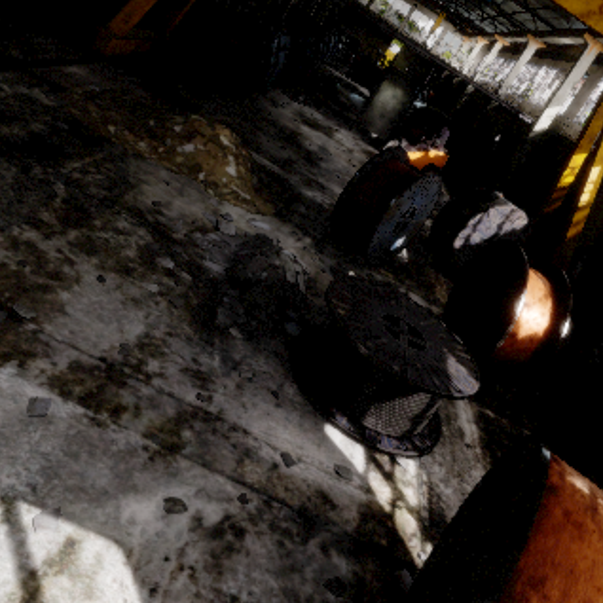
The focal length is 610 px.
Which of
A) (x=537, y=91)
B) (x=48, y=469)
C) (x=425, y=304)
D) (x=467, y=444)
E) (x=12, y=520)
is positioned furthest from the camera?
(x=537, y=91)

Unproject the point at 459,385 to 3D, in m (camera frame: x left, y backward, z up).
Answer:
(-1.75, -6.76, -0.90)

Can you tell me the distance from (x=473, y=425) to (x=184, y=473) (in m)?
4.27

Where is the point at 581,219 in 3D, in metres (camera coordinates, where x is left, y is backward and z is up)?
(-6.48, -13.19, 1.87)

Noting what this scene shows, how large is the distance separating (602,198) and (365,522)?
38.4ft

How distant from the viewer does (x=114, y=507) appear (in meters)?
4.78

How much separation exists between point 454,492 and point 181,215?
16.9 feet

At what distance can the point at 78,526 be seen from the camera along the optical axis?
4.55 m

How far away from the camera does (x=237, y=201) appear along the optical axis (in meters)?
10.4

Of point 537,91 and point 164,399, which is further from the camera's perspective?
point 537,91

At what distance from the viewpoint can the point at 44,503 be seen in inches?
180

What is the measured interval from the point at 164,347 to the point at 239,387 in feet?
2.72

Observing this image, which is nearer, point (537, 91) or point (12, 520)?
point (12, 520)

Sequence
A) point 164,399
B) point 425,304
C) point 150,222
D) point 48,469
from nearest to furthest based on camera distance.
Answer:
point 48,469, point 164,399, point 150,222, point 425,304

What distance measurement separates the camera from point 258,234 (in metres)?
9.32

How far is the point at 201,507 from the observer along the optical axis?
512 cm

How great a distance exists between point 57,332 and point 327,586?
3073 millimetres

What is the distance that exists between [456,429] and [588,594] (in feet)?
15.8

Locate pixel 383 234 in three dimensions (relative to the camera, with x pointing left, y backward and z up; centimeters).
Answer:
(-143, -1047, 119)

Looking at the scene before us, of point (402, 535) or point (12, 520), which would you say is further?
point (402, 535)

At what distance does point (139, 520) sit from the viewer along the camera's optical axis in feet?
15.7

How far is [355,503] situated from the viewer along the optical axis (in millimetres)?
5935

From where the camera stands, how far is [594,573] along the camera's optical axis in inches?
125
